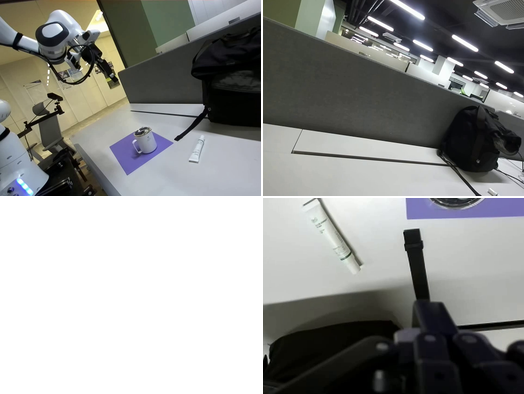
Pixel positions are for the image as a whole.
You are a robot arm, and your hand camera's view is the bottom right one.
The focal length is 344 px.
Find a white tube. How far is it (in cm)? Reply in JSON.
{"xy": [331, 232], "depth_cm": 56.9}
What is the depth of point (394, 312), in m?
0.672
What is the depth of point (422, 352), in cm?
11.7
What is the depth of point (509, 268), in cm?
57.0
